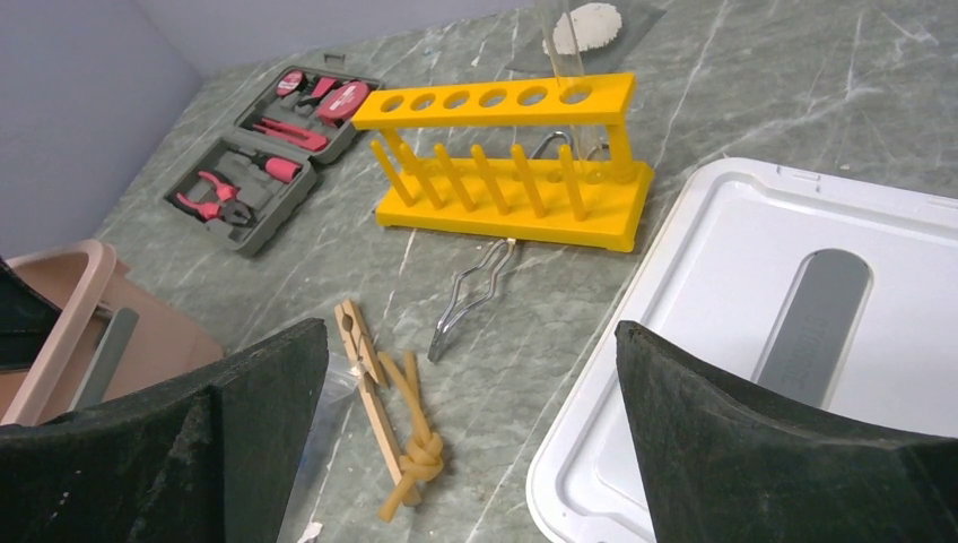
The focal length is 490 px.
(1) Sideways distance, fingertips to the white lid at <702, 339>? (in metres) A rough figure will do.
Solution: Roughly 0.14 m to the right for the white lid at <702, 339>.
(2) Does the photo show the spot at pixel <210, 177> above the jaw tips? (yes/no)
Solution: Yes.
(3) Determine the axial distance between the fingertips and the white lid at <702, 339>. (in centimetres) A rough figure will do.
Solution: Roughly 8 cm.
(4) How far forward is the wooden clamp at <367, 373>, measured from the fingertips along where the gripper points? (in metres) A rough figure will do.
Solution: Approx. 0.10 m.
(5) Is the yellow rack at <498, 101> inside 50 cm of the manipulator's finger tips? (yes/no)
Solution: yes
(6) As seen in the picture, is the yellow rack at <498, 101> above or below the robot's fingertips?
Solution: In the picture, the yellow rack at <498, 101> is above the robot's fingertips.
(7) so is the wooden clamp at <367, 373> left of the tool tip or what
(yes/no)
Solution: yes
